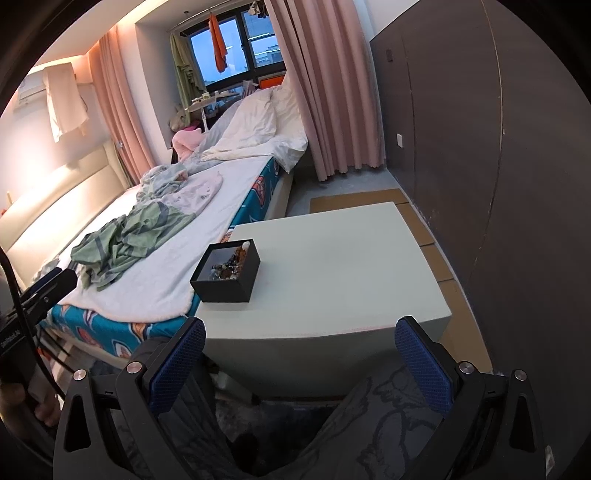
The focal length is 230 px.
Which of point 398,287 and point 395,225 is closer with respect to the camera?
point 398,287

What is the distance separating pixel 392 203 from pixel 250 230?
38.2cm

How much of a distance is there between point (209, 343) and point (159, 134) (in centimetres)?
237.1

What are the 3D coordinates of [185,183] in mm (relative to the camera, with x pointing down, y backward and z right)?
(-435, -1234, -696)

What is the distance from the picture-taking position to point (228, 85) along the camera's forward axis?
87.77 inches

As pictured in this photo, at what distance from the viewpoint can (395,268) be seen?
0.38 metres

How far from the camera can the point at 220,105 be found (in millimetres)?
2288

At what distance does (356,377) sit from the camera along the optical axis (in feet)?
1.37

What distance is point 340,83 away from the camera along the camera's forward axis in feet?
4.49

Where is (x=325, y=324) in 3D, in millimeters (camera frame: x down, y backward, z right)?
(106, -332, 41)

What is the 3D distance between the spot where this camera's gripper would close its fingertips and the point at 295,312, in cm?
24.0

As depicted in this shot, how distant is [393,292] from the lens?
0.34 meters

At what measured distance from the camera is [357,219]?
53.3 centimetres

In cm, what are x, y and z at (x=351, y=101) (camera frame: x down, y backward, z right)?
(-117.5, -144.1, 40.8)

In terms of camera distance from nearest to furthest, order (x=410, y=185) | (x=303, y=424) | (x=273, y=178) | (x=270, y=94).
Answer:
(x=303, y=424) < (x=273, y=178) < (x=410, y=185) < (x=270, y=94)

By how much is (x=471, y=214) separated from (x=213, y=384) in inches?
38.79

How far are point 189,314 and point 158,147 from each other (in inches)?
90.63

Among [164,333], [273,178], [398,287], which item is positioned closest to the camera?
[398,287]

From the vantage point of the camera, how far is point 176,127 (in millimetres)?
1886

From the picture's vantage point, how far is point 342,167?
70.61 inches

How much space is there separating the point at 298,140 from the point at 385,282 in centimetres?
142.8

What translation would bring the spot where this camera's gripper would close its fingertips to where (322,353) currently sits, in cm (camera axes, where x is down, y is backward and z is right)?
(12.4, -21.5, 3.8)

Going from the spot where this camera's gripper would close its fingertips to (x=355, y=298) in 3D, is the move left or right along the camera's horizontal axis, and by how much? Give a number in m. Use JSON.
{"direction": "right", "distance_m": 0.092}

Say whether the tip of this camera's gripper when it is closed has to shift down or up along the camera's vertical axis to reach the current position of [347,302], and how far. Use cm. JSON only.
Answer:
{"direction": "down", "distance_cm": 4.2}

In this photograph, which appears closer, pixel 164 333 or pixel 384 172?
pixel 164 333

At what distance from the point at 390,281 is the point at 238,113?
1937mm

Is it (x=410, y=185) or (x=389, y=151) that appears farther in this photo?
(x=389, y=151)
